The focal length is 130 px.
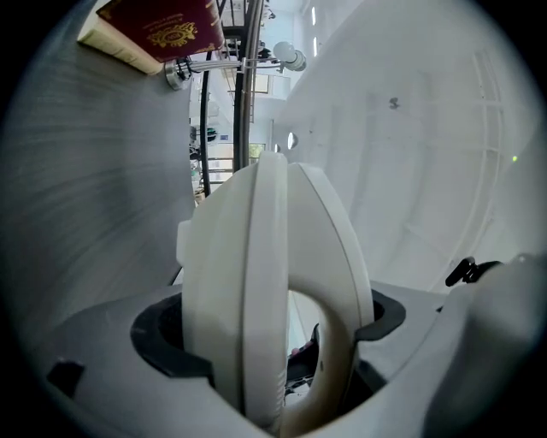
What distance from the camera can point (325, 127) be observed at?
3.830 m

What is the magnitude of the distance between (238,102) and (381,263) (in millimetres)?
3605

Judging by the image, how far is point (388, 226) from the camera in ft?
7.372

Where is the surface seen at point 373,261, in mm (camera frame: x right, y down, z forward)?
(2403, 1075, 2581)

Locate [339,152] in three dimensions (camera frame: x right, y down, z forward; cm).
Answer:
(200.4, -198.4, 348.7)

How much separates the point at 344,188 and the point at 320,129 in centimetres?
247.8

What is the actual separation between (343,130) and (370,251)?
3464 mm

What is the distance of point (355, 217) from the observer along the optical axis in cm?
324.5

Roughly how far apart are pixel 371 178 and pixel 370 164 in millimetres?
336

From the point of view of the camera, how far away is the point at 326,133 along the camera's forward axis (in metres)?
3.810

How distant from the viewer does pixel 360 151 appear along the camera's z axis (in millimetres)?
2783

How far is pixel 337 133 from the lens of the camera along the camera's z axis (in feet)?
11.160

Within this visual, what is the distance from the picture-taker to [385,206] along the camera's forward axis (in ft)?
7.545

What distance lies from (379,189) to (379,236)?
1080 mm

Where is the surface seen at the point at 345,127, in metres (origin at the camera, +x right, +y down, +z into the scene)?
(2.066, -2.596, 3.031)

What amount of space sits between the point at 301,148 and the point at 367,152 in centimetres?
343.7

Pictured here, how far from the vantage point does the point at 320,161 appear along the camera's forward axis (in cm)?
448.4

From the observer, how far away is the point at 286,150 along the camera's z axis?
656.3cm
